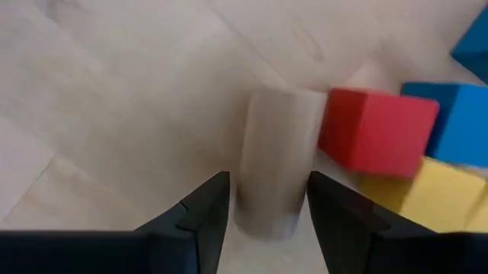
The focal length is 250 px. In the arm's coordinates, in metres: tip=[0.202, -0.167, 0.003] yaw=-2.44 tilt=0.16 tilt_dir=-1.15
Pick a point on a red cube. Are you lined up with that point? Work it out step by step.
Red cube: at (378, 131)
Going straight down, the gripper lands at: (268, 180)
Error right in the picture ≈ 0.037 m
Error up in the picture ≈ 0.025 m
Picture right, in the arm's axes = (cos(yaw), sin(yaw)) = (cos(-2.44), sin(-2.44)) = (-0.764, -0.645)
Picture up, in the arm's axes = (-sin(yaw), cos(yaw)) = (0.645, -0.764)
Move = error right × picture right + error up × picture up = 0.037 × (-0.764, -0.645) + 0.025 × (0.645, -0.764) = (-0.012, -0.043) m
Target = tip + move = (0.202, -0.167) + (-0.012, -0.043) = (0.190, -0.210) m
Distance to move = √((-0.012)² + (-0.043)²) = 0.045 m
Lined up (within 0.02 m)? 0.045 ≥ 0.02, so no
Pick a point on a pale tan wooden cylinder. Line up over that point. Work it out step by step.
Pale tan wooden cylinder: at (276, 155)
Going straight down, the gripper lands at: (268, 180)
Error right in the picture ≈ 0.000 m
Error up in the picture ≈ 0.016 m
Picture right, in the arm's axes = (cos(yaw), sin(yaw)) = (cos(-2.44), sin(-2.44)) = (-0.764, -0.645)
Picture up, in the arm's axes = (-sin(yaw), cos(yaw)) = (0.645, -0.764)
Move = error right × picture right + error up × picture up = 0.000 × (-0.764, -0.645) + 0.016 × (0.645, -0.764) = (0.010, -0.012) m
Target = tip + move = (0.202, -0.167) + (0.010, -0.012) = (0.212, -0.179) m
Distance to move = √(0.010² + (-0.012)²) = 0.016 m
Already lined up (within 0.02 m)? 0.016 < 0.02, so yes
